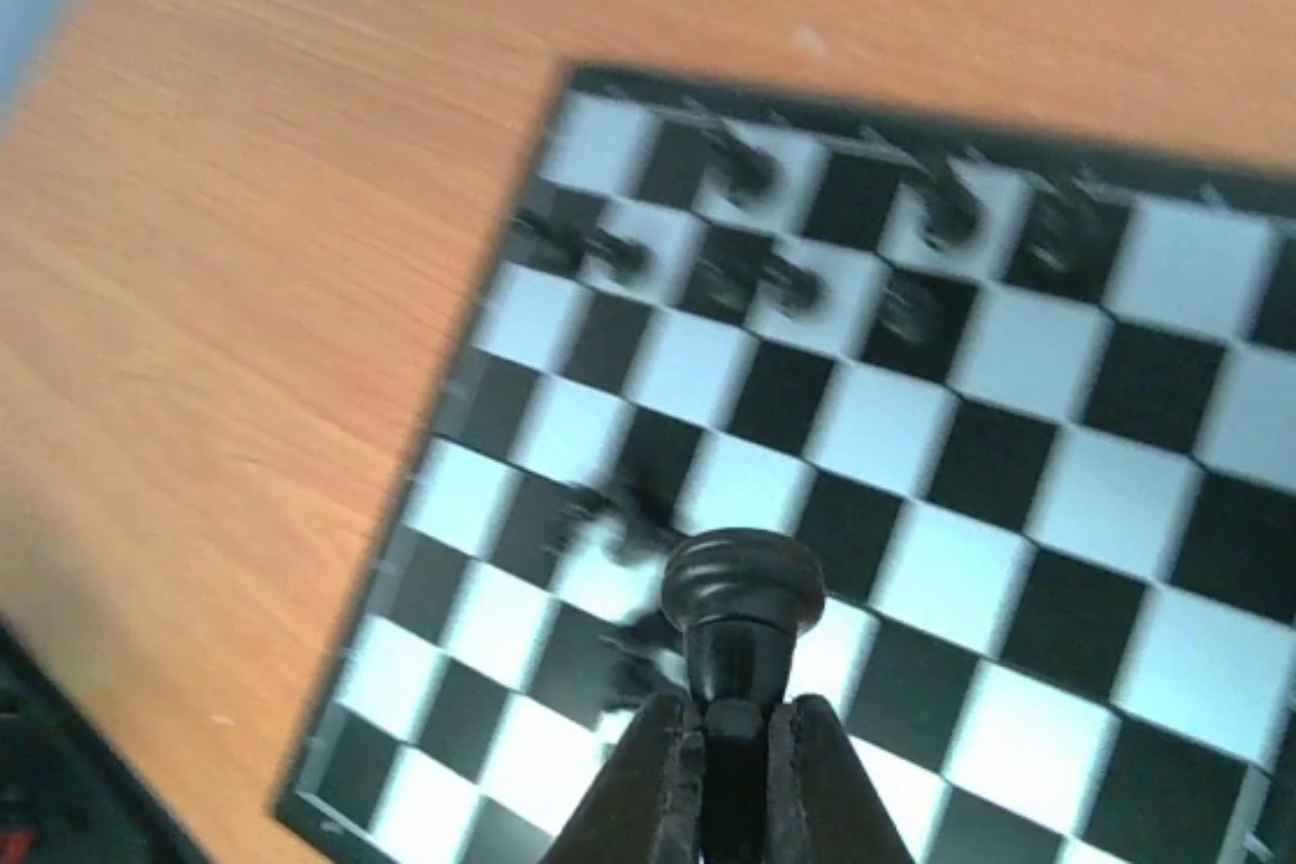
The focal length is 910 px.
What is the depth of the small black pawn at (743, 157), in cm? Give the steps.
Physical span ≈ 2.1 cm
Edges: (735, 132), (757, 198)
Span in the image = √((757 - 735)² + (198 - 132)²) = 70 px
Distance = focal length × physical span / span in the image = 910 × 2.1 / 70 = 27.3 cm
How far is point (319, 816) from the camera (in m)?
0.30
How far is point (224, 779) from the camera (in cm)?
33.7
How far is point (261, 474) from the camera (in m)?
0.36
